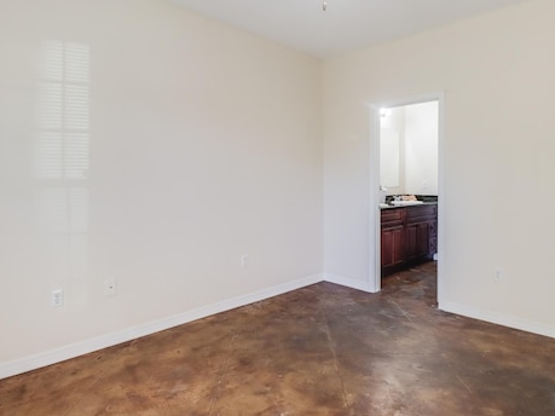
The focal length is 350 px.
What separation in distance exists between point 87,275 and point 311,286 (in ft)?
8.06

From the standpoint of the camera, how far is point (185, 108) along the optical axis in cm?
310

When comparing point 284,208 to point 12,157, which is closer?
point 12,157

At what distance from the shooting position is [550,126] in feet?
8.70

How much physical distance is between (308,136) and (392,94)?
109cm

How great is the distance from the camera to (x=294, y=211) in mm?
4090

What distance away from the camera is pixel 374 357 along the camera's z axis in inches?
98.9

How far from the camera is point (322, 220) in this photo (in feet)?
14.6

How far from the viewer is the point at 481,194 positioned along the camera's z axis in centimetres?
307

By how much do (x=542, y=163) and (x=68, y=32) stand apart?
379 cm

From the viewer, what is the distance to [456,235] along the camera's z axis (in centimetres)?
326

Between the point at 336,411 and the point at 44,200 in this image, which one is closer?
the point at 336,411

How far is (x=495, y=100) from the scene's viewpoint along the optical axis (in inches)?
115

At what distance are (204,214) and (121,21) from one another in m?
1.72

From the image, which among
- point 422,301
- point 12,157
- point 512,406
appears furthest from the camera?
point 422,301

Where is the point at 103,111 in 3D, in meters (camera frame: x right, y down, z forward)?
(-1.31, -0.74, 2.67)

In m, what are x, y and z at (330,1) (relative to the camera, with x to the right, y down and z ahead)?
(0.45, -1.73, 2.80)

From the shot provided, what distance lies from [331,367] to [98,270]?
186cm

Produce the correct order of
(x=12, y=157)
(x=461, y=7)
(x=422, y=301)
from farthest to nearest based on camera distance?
(x=422, y=301) → (x=461, y=7) → (x=12, y=157)

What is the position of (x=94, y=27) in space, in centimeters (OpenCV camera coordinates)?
(-136, -136, 261)

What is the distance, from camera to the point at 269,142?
12.4ft

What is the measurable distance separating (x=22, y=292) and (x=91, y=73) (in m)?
1.60

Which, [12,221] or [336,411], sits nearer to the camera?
[336,411]
